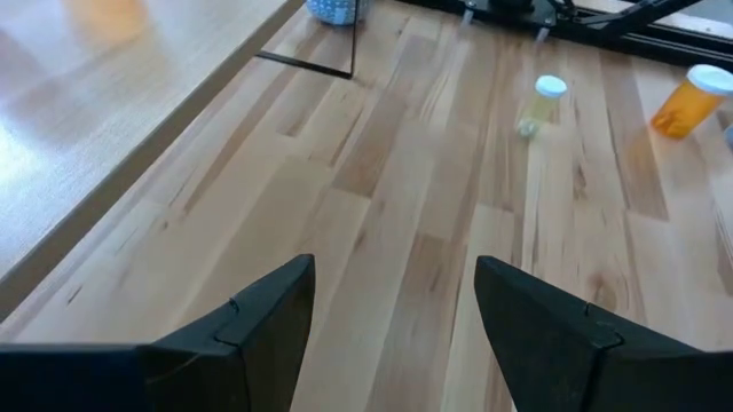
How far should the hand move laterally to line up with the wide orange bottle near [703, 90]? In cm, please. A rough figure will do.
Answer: Right: 32 centimeters.
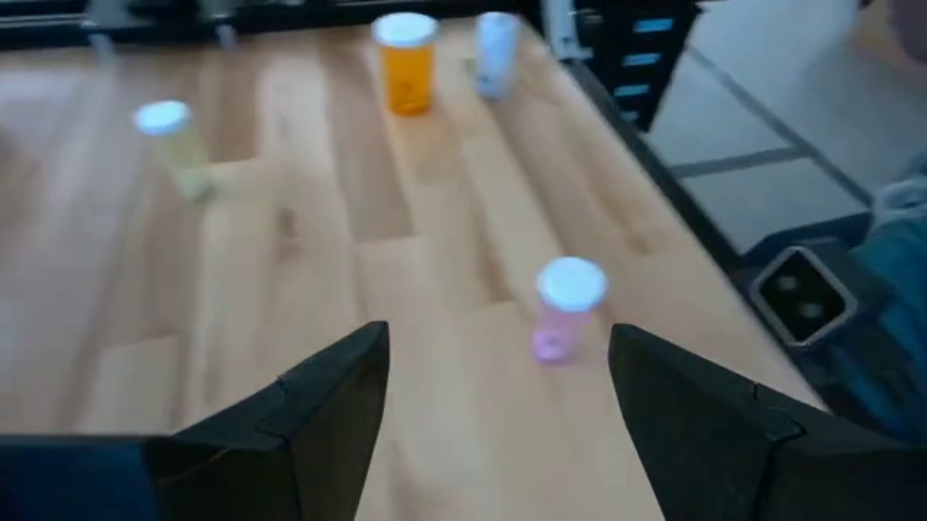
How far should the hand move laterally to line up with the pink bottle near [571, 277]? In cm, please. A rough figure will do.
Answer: Right: 4 centimeters.
